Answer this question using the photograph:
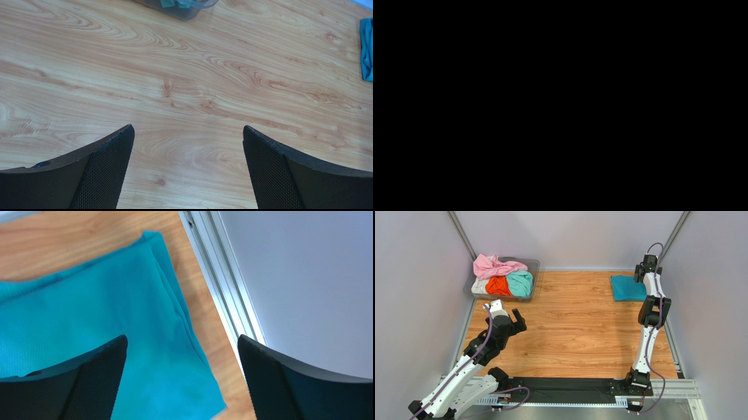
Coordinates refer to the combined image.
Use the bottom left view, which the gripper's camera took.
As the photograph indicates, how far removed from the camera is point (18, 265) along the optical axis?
0.531ft

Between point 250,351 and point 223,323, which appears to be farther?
point 223,323

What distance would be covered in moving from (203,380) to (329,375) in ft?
0.516

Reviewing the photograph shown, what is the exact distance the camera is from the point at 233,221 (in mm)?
207

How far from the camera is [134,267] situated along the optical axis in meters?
0.184

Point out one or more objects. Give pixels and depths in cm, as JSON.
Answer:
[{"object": "side rail", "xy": [218, 285], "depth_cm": 21.0}]

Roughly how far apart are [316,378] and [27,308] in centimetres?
21.2

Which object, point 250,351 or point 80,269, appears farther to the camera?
point 80,269

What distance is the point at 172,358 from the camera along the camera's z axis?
0.667 feet

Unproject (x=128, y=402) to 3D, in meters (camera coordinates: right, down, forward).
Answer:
(-0.059, 0.093, 0.195)

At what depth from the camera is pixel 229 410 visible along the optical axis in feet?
0.751

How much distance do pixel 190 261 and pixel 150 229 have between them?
5.2 centimetres

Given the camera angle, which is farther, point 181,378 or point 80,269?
point 181,378

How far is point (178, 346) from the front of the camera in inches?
8.02

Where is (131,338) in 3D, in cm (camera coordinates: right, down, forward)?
(-5.3, 2.4, 19.1)

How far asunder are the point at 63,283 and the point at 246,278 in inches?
7.42

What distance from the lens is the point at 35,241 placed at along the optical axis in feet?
0.535

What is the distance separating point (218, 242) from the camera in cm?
20.5
